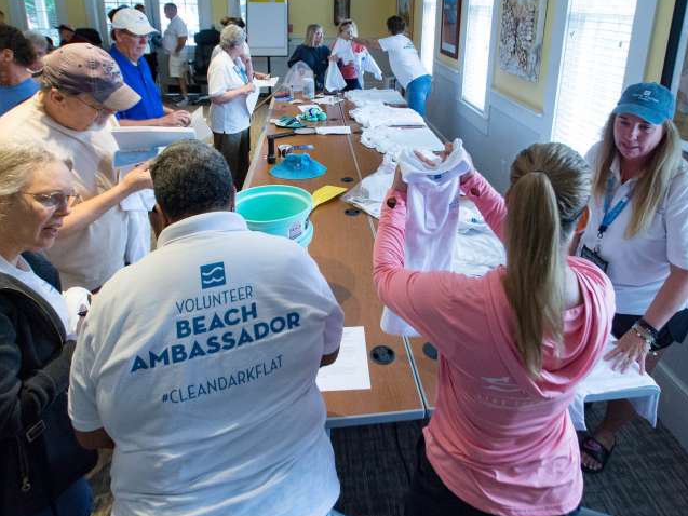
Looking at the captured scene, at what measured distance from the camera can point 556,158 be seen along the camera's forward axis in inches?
38.3

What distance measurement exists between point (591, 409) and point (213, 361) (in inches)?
78.4

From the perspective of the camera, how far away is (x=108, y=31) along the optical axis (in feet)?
29.3

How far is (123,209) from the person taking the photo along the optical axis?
174 cm

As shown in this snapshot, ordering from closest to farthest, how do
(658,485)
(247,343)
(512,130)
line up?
1. (247,343)
2. (658,485)
3. (512,130)

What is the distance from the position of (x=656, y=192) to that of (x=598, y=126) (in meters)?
1.45

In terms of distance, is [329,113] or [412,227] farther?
[329,113]

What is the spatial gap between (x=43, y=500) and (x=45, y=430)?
15 cm

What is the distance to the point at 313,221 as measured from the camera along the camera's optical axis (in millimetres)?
2346

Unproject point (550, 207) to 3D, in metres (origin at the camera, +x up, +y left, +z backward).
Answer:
(0.08, -0.34, -0.85)

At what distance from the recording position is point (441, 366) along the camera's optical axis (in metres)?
1.15

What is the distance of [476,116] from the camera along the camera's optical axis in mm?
4785

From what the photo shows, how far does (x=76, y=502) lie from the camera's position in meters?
1.30

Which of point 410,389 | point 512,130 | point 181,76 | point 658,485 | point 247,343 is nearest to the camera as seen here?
point 247,343

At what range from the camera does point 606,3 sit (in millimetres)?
2703

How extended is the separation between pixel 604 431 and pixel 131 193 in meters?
1.93

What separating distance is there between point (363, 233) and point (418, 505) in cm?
127

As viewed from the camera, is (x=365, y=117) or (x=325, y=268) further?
(x=365, y=117)

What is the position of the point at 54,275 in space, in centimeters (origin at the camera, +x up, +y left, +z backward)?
(-5, 76, -134)

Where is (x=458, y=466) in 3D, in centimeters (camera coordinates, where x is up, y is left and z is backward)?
(-44, -24, -109)

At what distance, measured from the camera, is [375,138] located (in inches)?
140

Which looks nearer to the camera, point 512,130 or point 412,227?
point 412,227

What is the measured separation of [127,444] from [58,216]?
0.59m
